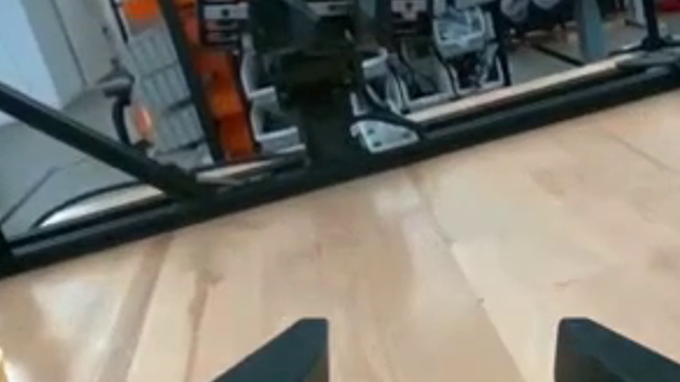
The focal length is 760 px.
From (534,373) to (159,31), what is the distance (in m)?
2.49

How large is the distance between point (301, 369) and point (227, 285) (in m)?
0.51

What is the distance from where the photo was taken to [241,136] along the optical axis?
105.23 inches

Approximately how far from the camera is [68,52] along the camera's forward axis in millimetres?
5513

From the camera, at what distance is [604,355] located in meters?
0.09

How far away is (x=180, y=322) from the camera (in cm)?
54.7

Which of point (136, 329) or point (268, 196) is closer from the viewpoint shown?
point (136, 329)

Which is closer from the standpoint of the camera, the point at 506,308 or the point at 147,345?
the point at 506,308

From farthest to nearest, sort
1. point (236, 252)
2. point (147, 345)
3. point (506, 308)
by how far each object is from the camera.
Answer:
point (236, 252), point (147, 345), point (506, 308)

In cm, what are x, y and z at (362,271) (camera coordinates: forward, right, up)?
(54.6, 1.6, -5.9)

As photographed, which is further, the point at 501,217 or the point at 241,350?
the point at 501,217

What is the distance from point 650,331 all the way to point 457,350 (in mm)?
103

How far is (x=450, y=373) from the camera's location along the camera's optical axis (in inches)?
15.71

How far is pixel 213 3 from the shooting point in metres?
0.56

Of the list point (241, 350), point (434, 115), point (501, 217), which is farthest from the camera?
point (434, 115)

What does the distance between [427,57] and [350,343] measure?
1964 mm

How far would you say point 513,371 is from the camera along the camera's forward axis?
15.13 inches

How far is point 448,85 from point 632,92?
5.272ft

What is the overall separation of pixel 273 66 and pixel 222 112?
1.98m

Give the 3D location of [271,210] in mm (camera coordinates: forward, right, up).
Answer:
(717, -64, -19)

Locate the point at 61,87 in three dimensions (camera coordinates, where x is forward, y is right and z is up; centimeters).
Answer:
(544.7, -197.5, 73.2)

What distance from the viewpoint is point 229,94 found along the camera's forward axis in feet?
8.57

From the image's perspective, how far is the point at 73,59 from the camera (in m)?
5.53
